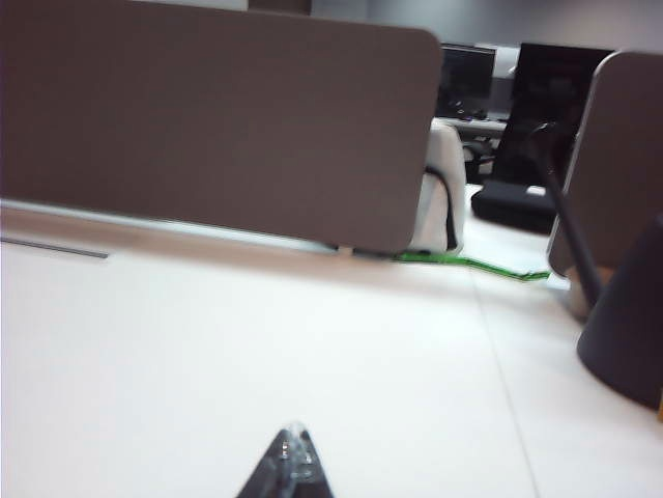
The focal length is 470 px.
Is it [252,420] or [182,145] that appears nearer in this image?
[252,420]

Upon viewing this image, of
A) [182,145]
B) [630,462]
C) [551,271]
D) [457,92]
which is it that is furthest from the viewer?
[457,92]

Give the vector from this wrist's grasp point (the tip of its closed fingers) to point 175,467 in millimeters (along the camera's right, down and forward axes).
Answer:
(-108, 121, 246)

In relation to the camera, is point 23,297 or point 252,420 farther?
point 23,297

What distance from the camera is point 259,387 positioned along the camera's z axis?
0.432m

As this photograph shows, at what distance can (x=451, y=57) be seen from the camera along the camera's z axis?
385.5 centimetres

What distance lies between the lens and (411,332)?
55.0 centimetres

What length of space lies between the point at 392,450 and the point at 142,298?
1.164 feet

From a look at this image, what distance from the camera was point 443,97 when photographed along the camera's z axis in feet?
12.994

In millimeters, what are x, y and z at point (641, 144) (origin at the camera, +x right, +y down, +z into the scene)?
(397, -134, 618)

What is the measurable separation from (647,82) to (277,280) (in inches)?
21.29

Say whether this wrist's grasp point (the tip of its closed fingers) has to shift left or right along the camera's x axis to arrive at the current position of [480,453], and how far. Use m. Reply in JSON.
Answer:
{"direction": "right", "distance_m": 0.123}

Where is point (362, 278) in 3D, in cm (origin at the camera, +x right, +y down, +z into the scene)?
(3.6, 4.5, 68.0)

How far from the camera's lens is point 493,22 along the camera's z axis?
413.0cm

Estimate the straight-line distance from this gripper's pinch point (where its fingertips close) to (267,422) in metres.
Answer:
0.318

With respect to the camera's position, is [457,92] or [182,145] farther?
[457,92]

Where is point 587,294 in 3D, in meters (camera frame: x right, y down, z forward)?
(0.303, 0.056, 0.573)

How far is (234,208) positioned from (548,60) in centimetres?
278.5

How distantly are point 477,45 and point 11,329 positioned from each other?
160.65 inches

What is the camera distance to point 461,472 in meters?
0.360

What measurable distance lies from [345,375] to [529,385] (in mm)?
185

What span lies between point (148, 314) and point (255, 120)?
1.027 ft

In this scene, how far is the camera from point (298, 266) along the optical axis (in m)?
0.700

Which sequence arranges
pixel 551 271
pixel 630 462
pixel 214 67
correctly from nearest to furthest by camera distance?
pixel 630 462, pixel 214 67, pixel 551 271

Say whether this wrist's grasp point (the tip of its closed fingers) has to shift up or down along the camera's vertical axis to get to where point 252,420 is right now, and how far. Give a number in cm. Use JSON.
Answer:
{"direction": "down", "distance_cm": 10.6}

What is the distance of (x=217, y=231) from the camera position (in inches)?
31.74

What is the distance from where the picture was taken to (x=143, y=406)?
39.7cm
